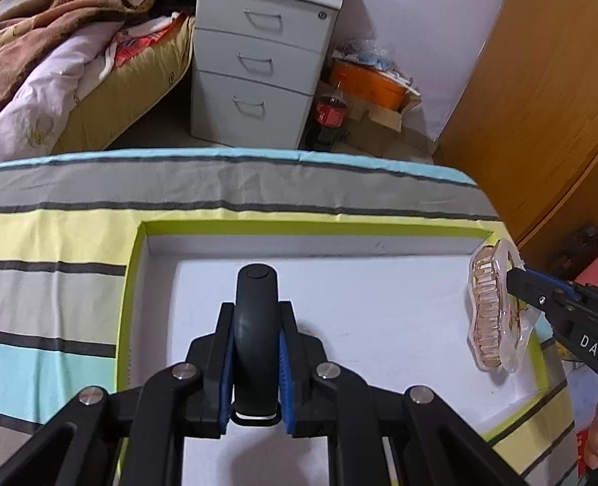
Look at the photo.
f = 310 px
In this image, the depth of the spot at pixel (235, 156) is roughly 24.6 centimetres.
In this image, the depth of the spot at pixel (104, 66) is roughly 49.7 centimetres.
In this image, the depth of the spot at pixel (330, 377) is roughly 7.5 centimetres.
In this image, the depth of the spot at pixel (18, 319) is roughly 12.2 centimetres.
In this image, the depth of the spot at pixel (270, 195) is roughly 23.3 centimetres.
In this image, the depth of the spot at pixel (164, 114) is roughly 97.5 centimetres.
